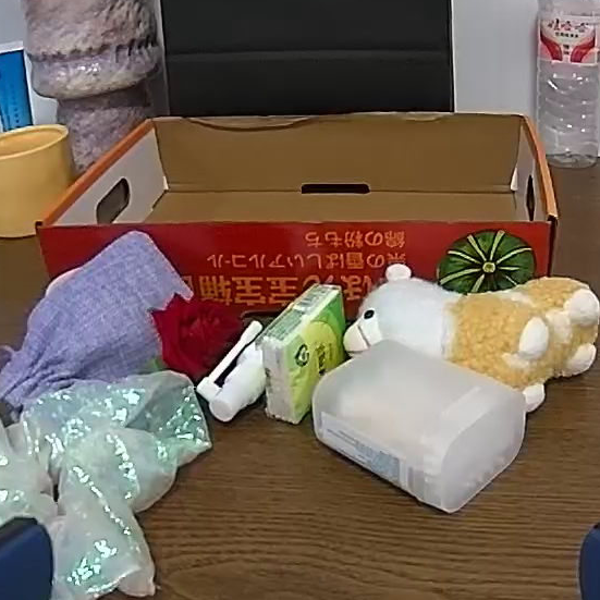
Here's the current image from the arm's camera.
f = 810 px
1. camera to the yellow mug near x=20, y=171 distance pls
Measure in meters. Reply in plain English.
The z-distance from the camera to the yellow mug near x=20, y=171 is 0.656 m.
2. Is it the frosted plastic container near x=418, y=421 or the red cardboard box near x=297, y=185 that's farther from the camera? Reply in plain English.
Seen from the camera, of the frosted plastic container near x=418, y=421 and the red cardboard box near x=297, y=185 the further one is the red cardboard box.
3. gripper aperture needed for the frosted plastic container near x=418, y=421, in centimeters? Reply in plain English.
The real-world width of the frosted plastic container near x=418, y=421 is close to 6.5 cm.
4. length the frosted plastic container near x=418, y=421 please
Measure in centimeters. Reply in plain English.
From one end to the other, the frosted plastic container near x=418, y=421 is roughly 9.8 cm.
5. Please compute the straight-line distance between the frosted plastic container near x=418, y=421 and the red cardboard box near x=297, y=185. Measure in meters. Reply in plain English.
A straight line from the frosted plastic container near x=418, y=421 to the red cardboard box near x=297, y=185 would be 0.396 m long.
